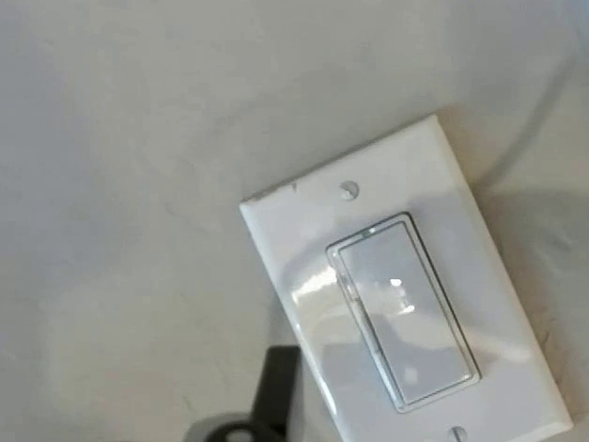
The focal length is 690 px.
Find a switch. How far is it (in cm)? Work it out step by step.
Location: (408, 313)
Endpoints: (365, 228), (439, 395)
Span in the image = √((439 − 365)² + (395 − 228)²) = 183 px
True span ≈ 6.5 cm
Depth = focal length × true span / span in the image = 690 × 6.5 / 183 = 24.5 cm
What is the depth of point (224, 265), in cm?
25.8
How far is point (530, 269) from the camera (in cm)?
24.8
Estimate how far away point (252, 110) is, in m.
0.254
